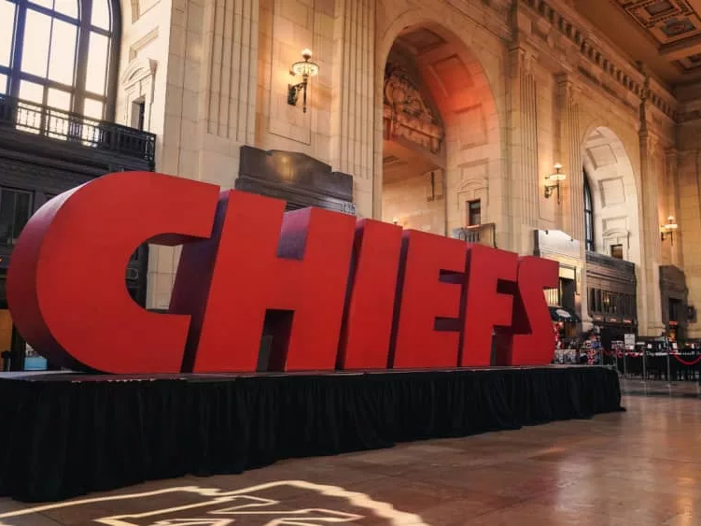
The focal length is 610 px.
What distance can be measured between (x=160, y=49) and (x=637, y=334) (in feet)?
81.4

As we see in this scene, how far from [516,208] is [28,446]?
63.0 feet

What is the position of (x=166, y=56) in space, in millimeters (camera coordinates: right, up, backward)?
(-3842, 4329, -13116)

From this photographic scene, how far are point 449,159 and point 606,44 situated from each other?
1042 cm

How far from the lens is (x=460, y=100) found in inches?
896

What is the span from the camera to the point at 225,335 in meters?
6.42

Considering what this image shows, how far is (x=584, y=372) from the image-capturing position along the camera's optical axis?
32.8 ft

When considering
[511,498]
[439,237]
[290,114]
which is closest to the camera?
[511,498]

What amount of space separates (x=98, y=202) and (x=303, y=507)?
325cm

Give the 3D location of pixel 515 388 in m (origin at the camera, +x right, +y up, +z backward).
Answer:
(2.38, -1.80, -8.66)

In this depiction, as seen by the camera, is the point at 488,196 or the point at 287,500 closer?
the point at 287,500

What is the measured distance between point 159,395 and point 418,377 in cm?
317

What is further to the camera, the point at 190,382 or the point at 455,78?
the point at 455,78

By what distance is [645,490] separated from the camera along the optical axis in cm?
460

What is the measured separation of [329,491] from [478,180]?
19100 mm

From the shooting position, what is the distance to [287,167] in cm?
1445

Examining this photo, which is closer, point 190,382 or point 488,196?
point 190,382

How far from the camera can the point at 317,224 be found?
7156mm

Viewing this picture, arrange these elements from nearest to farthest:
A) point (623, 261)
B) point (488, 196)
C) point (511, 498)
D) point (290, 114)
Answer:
point (511, 498), point (290, 114), point (488, 196), point (623, 261)

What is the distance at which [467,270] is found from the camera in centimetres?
892

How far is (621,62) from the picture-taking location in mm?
28406

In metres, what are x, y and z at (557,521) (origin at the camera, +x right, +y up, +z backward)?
(1.31, -1.64, -3.80)

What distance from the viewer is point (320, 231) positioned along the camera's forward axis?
7.18m
